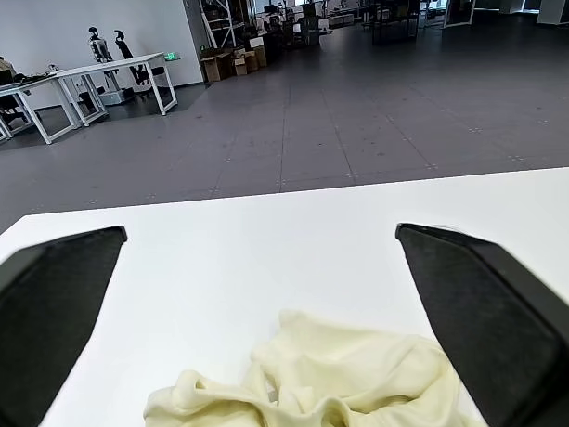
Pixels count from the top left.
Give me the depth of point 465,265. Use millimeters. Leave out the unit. 65
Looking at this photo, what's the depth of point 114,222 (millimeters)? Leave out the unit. 529
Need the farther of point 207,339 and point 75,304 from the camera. point 207,339
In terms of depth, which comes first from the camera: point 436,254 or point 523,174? point 436,254
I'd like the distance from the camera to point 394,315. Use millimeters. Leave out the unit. 279
